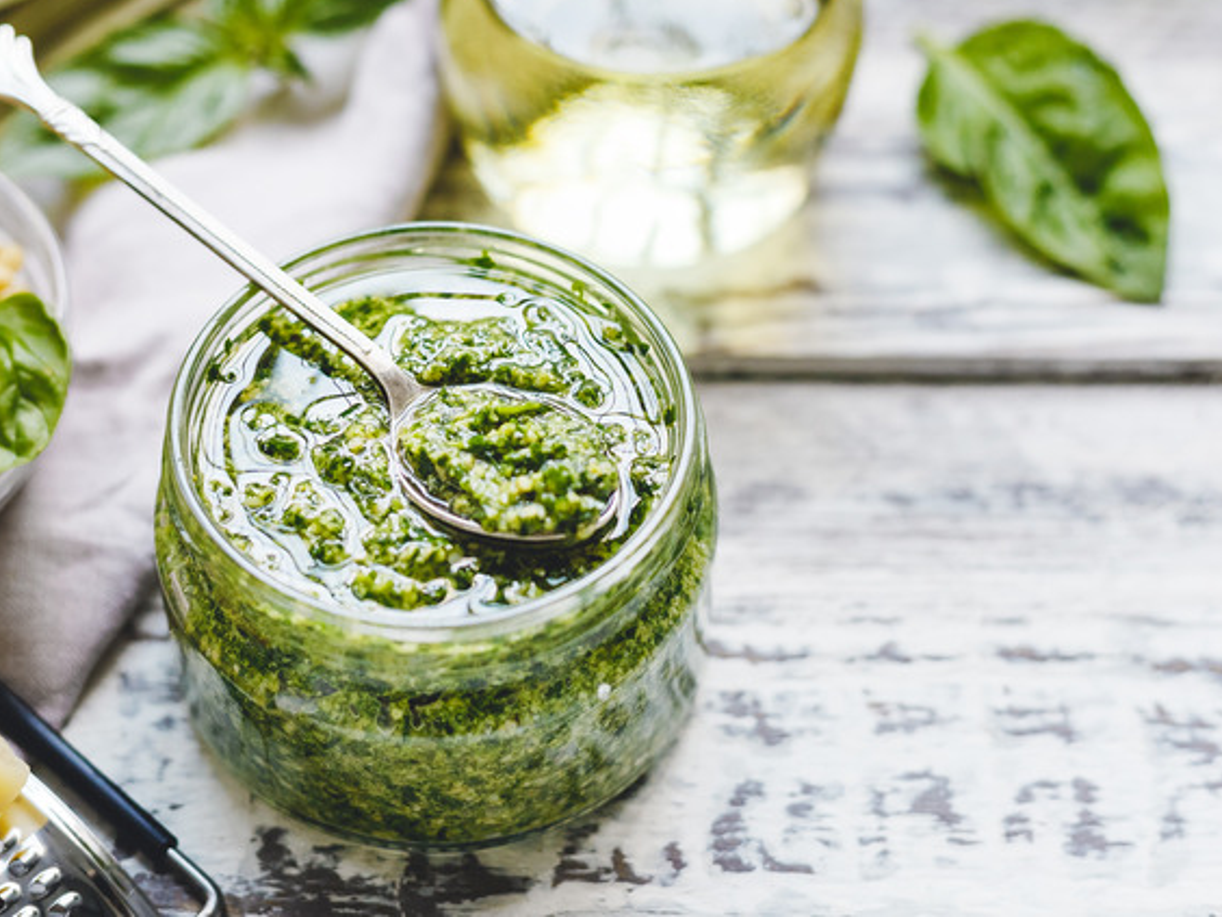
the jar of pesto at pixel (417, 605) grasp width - 8.9 centimetres
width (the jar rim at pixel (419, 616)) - 7.4 centimetres
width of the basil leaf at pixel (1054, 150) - 3.2 centimetres
